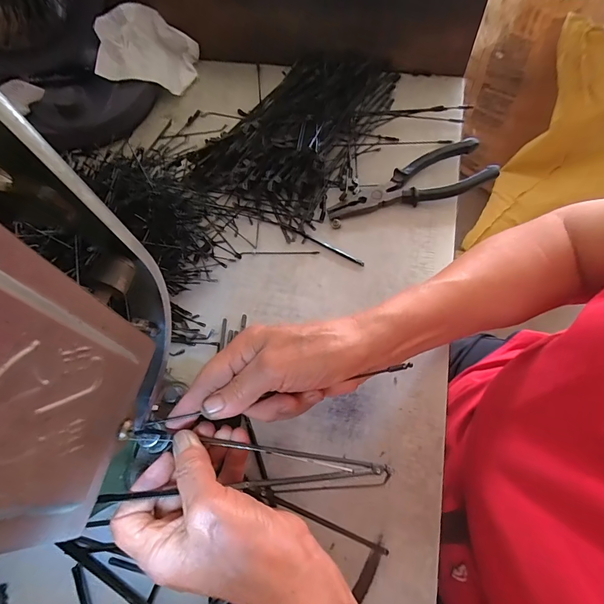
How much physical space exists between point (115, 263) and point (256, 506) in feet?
0.505

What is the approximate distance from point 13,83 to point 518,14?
96.4cm

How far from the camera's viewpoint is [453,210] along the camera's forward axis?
1.294 feet

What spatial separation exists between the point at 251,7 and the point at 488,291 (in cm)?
44.0

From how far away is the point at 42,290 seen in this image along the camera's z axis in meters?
0.119

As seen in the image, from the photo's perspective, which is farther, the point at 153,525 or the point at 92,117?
the point at 92,117

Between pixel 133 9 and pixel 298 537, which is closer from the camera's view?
pixel 298 537

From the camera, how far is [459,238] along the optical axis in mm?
1300

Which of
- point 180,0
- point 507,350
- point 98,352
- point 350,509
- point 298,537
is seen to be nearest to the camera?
point 98,352

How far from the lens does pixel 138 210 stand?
349 millimetres

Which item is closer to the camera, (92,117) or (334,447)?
(334,447)

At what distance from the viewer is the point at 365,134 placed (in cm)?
44.5

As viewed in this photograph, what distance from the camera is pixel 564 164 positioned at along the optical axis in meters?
0.955

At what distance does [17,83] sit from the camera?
1.394 ft

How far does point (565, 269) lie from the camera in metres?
0.285

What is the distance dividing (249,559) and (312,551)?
0.039 metres

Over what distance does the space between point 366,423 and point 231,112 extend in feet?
1.366

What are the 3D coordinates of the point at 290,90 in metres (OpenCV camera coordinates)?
(-0.013, -0.256, 0.448)

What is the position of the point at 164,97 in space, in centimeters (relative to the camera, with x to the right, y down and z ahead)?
(-18.1, -27.0, 48.7)

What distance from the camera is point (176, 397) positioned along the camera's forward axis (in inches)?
11.39

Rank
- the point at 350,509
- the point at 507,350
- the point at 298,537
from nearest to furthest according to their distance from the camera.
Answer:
the point at 298,537 < the point at 350,509 < the point at 507,350

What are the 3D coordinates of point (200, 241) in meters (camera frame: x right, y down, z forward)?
(-0.106, -0.064, 0.388)

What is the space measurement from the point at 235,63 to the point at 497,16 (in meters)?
0.712
